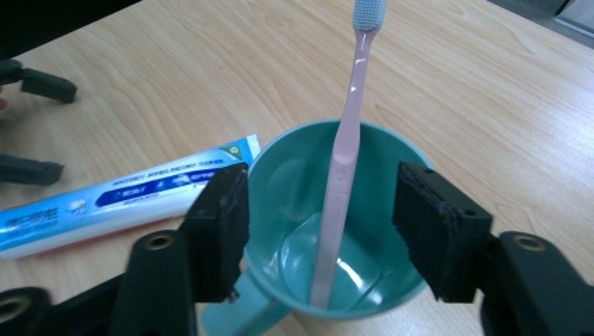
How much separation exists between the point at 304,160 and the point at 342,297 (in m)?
0.089

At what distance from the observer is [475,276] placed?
76mm

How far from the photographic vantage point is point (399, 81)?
290 millimetres

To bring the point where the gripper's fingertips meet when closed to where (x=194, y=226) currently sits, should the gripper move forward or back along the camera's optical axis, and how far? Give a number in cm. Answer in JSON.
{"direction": "back", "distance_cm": 4.0}

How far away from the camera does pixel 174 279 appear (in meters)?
0.058

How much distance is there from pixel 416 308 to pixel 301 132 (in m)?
0.138

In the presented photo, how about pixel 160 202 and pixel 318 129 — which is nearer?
pixel 318 129

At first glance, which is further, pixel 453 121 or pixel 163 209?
pixel 453 121

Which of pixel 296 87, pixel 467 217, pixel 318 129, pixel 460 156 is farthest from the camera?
pixel 296 87

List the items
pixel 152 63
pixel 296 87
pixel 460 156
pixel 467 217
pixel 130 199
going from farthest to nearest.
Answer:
pixel 152 63 > pixel 296 87 > pixel 460 156 > pixel 130 199 > pixel 467 217

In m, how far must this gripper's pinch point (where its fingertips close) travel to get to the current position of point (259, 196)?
0.048

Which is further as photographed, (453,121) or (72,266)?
(453,121)

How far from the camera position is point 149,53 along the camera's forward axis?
1.108 ft

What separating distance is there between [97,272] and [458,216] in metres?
0.240

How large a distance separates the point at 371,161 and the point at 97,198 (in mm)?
188

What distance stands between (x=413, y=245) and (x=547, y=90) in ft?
0.924

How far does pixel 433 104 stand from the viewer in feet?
0.898

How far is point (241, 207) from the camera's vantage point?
89mm

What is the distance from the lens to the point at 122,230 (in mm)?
219

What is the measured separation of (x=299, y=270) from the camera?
19.3 cm

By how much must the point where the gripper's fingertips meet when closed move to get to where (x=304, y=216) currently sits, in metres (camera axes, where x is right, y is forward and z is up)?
(-0.003, 0.089, -0.023)

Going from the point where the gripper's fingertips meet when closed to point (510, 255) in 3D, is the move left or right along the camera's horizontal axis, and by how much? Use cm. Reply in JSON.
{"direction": "right", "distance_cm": 3.7}

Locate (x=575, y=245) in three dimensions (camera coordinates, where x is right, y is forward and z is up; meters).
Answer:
(0.190, 0.205, -0.052)

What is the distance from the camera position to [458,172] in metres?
0.238

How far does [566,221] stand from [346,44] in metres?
0.245

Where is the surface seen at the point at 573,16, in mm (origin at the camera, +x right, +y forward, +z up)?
(1074, 1172, 591)

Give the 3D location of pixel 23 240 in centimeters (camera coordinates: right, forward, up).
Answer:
(-18.1, 20.1, -4.7)
